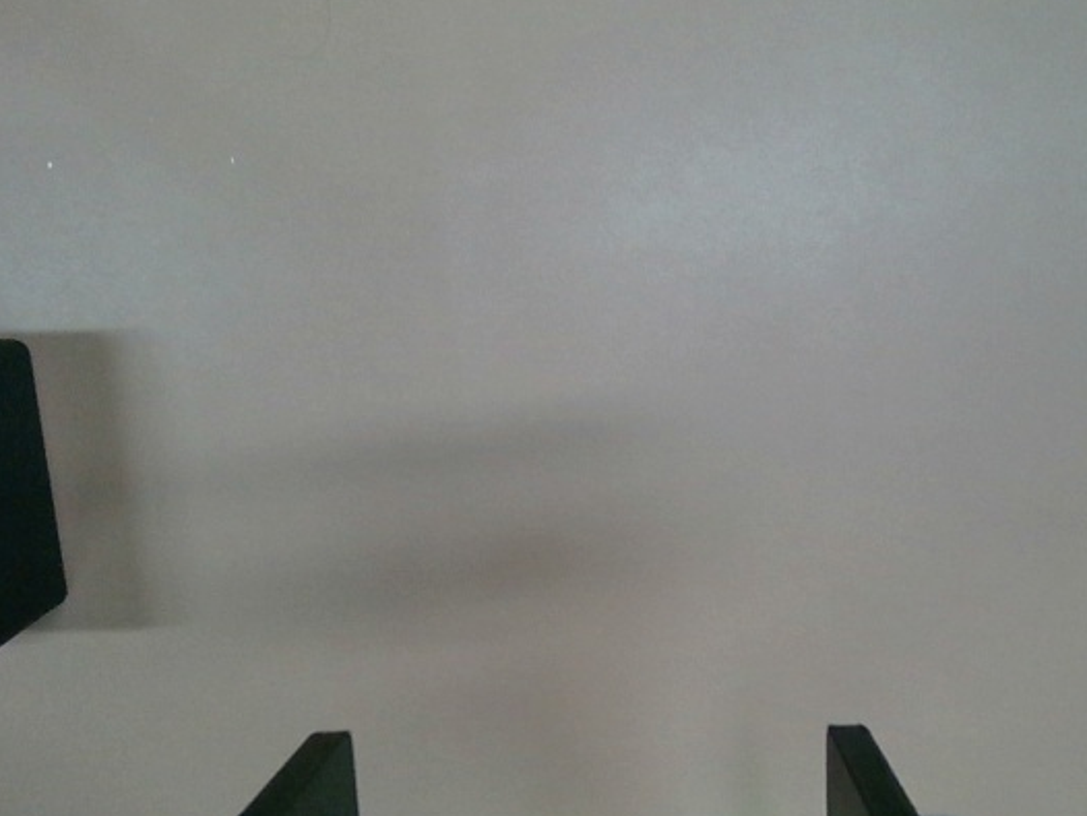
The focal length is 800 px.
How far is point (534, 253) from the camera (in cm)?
62.2
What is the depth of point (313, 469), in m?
0.654
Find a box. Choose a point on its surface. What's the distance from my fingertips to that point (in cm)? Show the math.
Where the fingertips would meet: pixel (593, 742), depth: about 16.4 cm
Box: pixel (11, 492), depth: about 59.8 cm
Ahead = object depth - fingertip depth = 59.8 - 16.4 = 43.4 cm
Right of the fingertips: about -46.8 cm
Down from the fingertips: about -2.9 cm
Distance = sqrt(ahead^2 + right^2 + down^2) = sqrt(43.4^2 + (-46.8)^2 + (-2.9)^2) = 63.9 cm
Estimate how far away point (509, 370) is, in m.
0.640
